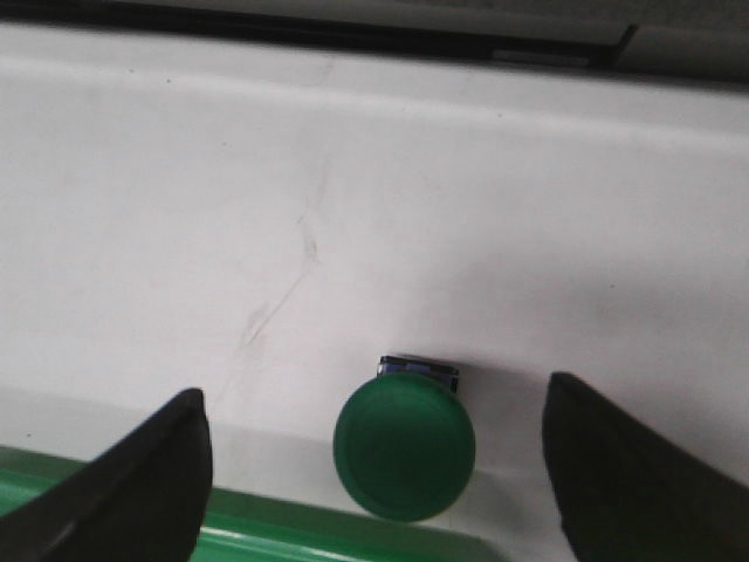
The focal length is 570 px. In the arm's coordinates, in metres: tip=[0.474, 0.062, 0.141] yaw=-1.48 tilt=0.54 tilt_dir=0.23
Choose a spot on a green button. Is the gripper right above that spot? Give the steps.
Green button: at (404, 441)
Where the gripper would land: (397, 411)
Error right in the picture: about 0.001 m
Error up in the picture: about -0.008 m
Picture right, in the arm's axes = (cos(yaw), sin(yaw)) = (cos(-1.48), sin(-1.48)) = (0.091, -0.996)
Picture up, in the arm's axes = (-sin(yaw), cos(yaw)) = (0.996, 0.091)
Move = error right * picture right + error up * picture up = 0.001 * (0.091, -0.996) + (-0.008) * (0.996, 0.091) = (-0.008, -0.002) m
New position = tip + move = (0.474, 0.062) + (-0.008, -0.002) = (0.466, 0.060) m
Length of the move = sqrt((-0.008)^2 + (-0.002)^2) = 0.008 m
Lined up (within 0.02 m)? 0.008 < 0.02, so yes
